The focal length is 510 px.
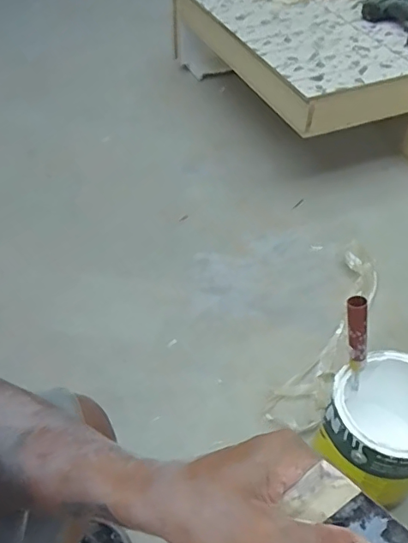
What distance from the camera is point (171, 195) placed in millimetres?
1371

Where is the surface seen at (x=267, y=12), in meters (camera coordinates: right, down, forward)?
(0.179, -0.722, 1.508)

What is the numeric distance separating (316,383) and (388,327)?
233 mm

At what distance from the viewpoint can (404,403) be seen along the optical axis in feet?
2.324

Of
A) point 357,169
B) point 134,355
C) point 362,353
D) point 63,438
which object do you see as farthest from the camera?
point 357,169

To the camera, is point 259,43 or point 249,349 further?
point 259,43

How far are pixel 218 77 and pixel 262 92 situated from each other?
1.930 feet

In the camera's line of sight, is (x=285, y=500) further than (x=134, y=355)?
No

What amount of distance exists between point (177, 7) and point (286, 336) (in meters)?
1.210

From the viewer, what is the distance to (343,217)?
1322 mm

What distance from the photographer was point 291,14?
1.492m

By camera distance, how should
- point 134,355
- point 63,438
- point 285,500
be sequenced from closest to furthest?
point 285,500, point 63,438, point 134,355

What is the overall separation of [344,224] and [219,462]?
110.3 centimetres

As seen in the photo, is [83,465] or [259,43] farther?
[259,43]

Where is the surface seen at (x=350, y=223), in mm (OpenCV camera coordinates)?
(369, -119, 1312)

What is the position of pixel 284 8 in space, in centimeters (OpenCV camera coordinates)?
(22.7, -74.2, 152.6)

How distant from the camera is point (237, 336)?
40.55 inches

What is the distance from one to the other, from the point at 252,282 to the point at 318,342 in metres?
0.230

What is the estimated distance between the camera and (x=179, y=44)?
1806 mm

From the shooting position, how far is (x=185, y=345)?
1.014 meters

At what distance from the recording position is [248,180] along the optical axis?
1422 mm

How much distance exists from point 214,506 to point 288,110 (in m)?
1.084

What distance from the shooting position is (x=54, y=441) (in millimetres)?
318
